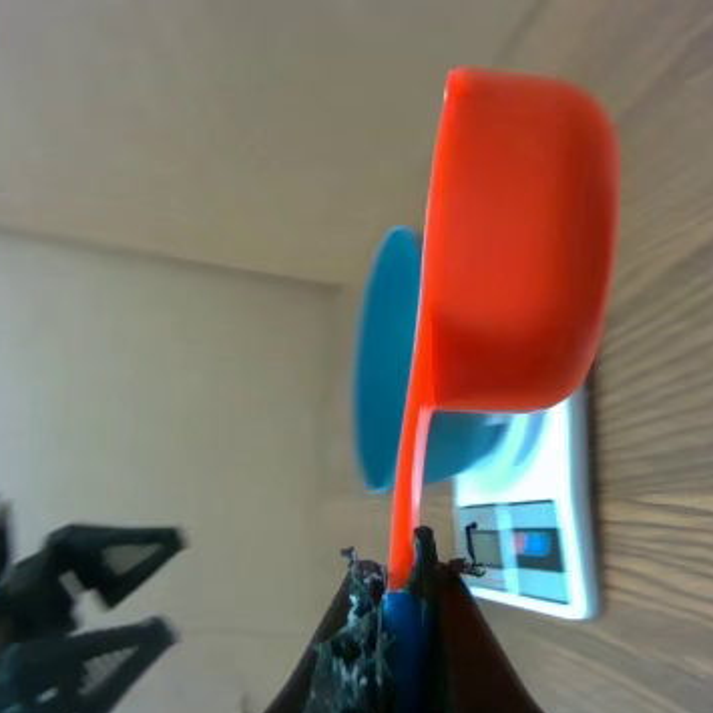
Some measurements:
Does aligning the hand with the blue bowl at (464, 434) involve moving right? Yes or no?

Yes.

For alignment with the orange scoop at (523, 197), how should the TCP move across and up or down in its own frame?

Shift 1.6 cm right and 5.1 cm up.

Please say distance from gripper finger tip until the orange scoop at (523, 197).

approx 6.3 cm

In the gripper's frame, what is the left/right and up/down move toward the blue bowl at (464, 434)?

Shift 2.1 cm right and 11.6 cm down.

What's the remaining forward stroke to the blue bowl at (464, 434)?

I'd say 23.9 cm.

